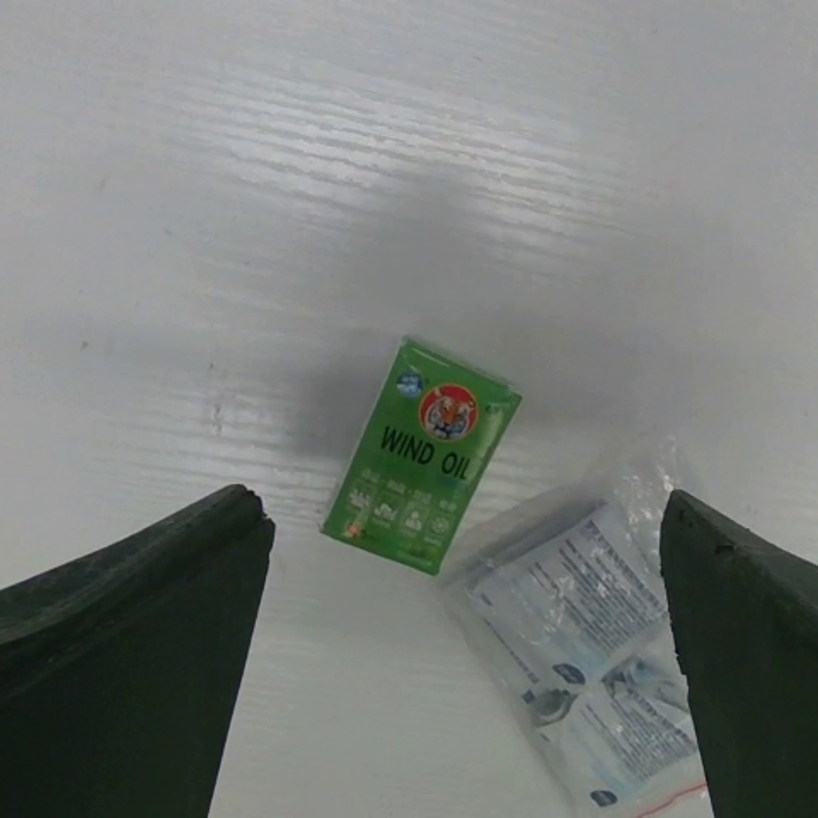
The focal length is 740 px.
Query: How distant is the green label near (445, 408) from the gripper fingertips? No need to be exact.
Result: Something like 2 in.
